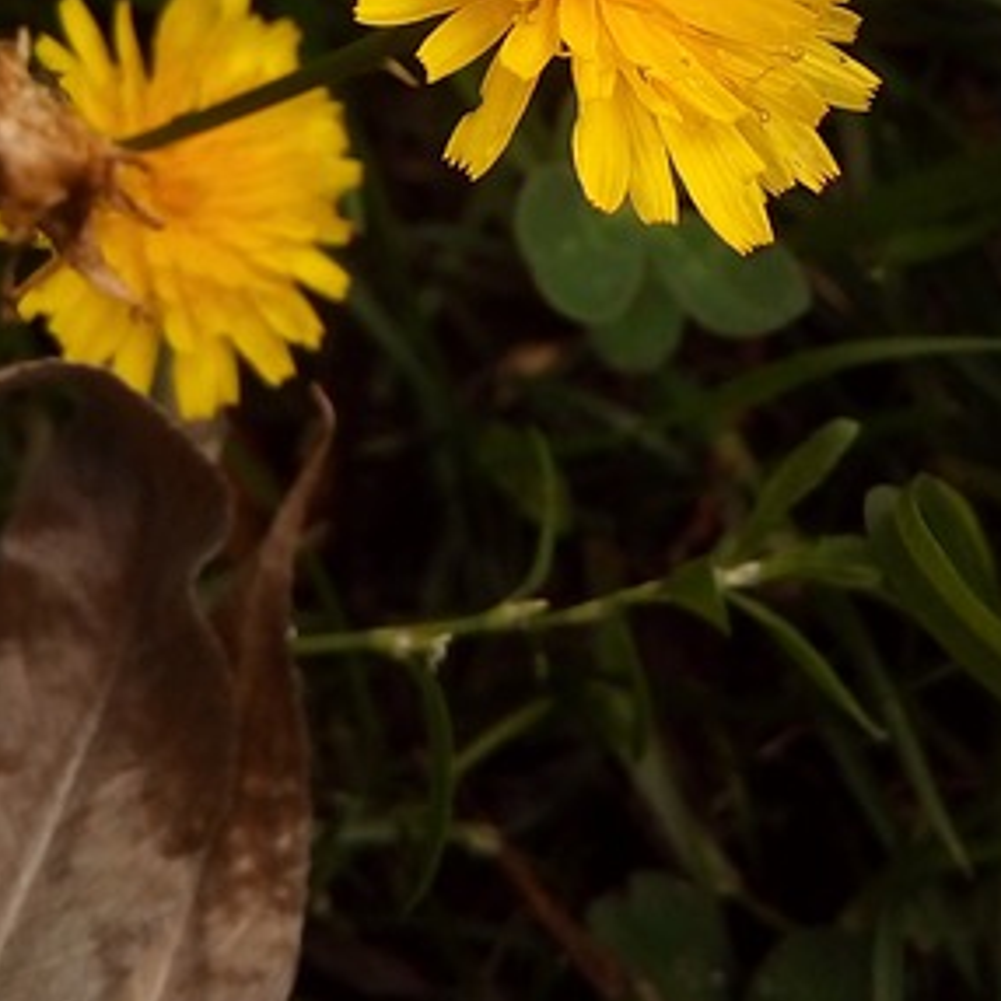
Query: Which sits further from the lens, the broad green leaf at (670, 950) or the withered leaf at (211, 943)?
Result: The broad green leaf
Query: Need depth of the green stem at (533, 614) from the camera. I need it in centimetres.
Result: 22.8 centimetres
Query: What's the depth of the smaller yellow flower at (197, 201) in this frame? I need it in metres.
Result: 0.238 metres
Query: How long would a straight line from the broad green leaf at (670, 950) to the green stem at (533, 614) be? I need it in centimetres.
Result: 4.5 centimetres
